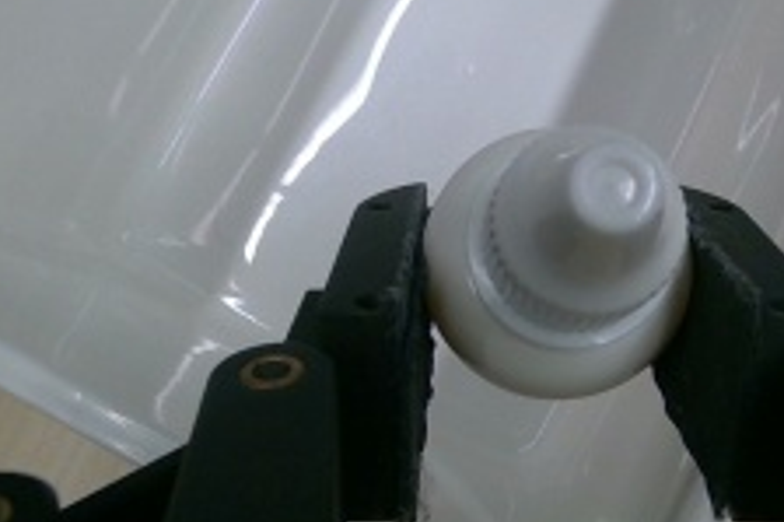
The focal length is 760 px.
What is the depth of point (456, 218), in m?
0.092
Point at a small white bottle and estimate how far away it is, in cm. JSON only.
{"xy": [554, 232], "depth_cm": 7.8}
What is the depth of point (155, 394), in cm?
23.4
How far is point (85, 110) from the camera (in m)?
0.218
